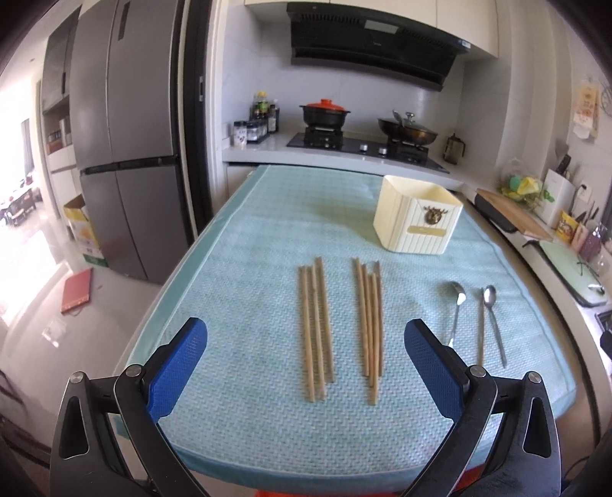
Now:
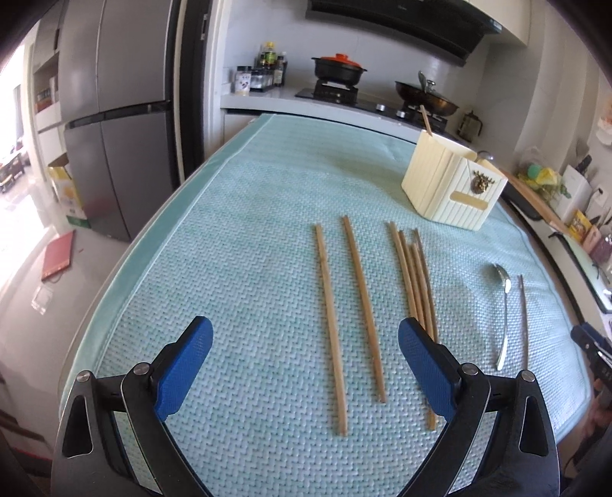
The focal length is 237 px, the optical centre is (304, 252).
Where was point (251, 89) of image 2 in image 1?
[248, 141]
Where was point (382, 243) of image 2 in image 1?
[347, 275]
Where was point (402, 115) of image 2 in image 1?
[384, 151]
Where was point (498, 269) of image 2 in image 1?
[454, 285]
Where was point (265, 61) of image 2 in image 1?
[259, 111]
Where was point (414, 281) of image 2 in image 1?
[368, 302]
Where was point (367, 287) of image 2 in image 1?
[330, 308]
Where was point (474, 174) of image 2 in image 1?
[426, 209]
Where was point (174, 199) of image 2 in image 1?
[193, 251]
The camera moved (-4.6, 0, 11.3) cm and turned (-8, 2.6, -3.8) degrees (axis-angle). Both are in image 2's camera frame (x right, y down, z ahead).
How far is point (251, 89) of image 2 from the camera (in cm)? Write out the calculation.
Match in image 1: (248, 141)
Lens distortion: too large to triangulate
Depth by eye ~ 73.3 cm
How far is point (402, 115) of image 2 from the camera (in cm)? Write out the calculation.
Match in image 1: (384, 151)
Lens distortion: too large to triangulate
Depth by eye ~ 76.1 cm
